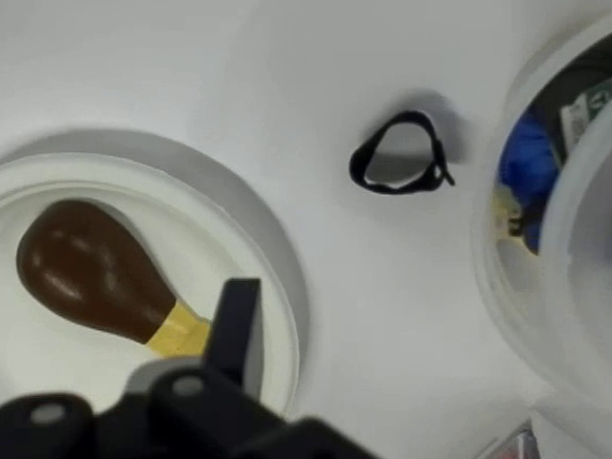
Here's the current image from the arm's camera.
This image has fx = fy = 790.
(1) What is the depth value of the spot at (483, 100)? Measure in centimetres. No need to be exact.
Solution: 26 cm
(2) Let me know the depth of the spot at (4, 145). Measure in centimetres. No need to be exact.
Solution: 29 cm
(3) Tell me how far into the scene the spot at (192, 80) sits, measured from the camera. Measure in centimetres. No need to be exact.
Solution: 27 cm
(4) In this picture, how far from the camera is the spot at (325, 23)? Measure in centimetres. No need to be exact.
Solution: 26 cm
